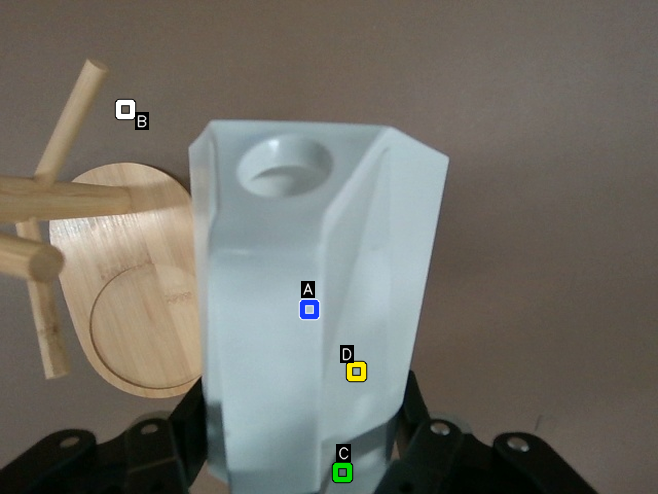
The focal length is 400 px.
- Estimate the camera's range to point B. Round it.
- 14 inches or so.
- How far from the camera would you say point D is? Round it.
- 5 inches.
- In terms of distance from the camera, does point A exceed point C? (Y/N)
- N.
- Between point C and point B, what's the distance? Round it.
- ~14 inches
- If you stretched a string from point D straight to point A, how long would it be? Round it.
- roughly 2 inches
